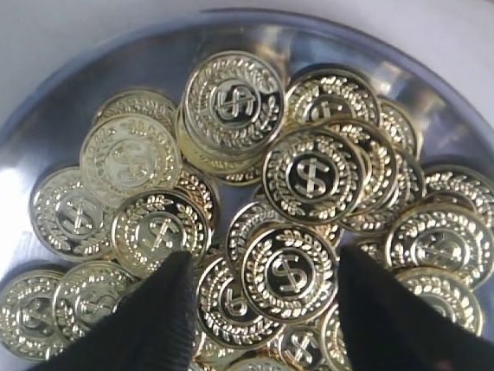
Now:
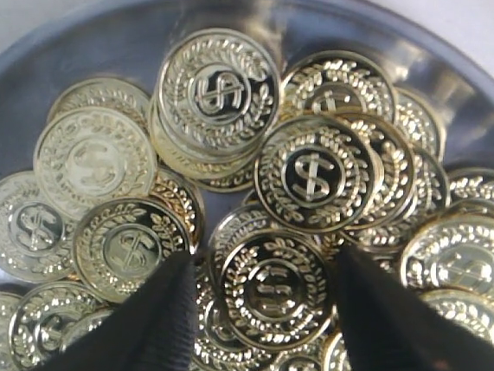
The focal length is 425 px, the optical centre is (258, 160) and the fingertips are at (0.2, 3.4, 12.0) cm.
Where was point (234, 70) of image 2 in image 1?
[247, 84]
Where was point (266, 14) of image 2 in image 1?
[274, 39]
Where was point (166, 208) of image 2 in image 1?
[189, 199]
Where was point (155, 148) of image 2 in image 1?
[180, 148]
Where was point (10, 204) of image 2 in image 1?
[58, 194]
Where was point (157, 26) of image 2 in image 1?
[183, 48]
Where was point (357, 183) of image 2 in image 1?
[349, 181]
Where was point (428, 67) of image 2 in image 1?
[406, 82]
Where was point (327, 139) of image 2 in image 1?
[323, 145]
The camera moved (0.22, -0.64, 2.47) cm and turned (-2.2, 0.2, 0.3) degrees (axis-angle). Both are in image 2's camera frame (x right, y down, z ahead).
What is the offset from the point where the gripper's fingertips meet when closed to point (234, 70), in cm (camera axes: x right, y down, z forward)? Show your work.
Same point in image 1: (247, 84)
Lens distortion: small
Corrected for the turn = (247, 84) rotated by (2.2, -0.2, -0.3) degrees = (245, 67)
Shift in x = 245 − 234 = 11 px
Pixels from centre = 245 − 258 = -13 px
Depth = (focal length × move right − pixels from centre × move ahead) / shift = (425 × 0.22 − (-13) × 2.47) / 11 = (93.5 − (-32.11)) / 11 = 125.61 / 11 = 11.4 cm
Right of the camera = (x − centre x) × depth / focal length = (234 − 258) × 11.4 / 425 = -0.6 cm
Down from the camera = (y − centre y) × depth / focal length = (70 − 160) × 11.4 / 425 = -2.4 cm
Offset = (right, down, depth) − fingertips = (-0.6, -2.4, 11.4) − (0.2, 3.4, 12.0) = (-0.8, -5.8, -0.6) cm
Is that point where the fingertips would close? no
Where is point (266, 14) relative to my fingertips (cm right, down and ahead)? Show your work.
Same point in image 1: (274, 39)
Lens distortion: small
Corrected for the turn = (274, 39) rotated by (2.2, -0.2, -0.3) degrees = (272, 21)
Shift in y = 21 − 14 = 7 px, too small to triangulate
Estimated depth ≈ 11.6 cm
Right of the camera = (x − centre x) × depth / focal length = (266 − 258) × 11.6 / 425 = 0.2 cm
Down from the camera = (y − centre y) × depth / focal length = (14 − 160) × 11.6 / 425 = -4.0 cm
Offset = (right, down, depth) − fingertips = (0.2, -4.0, 11.6) − (0.2, 3.4, 12.0) = (0.0, -7.4, -0.4) cm
Is that point where the fingertips would close? no
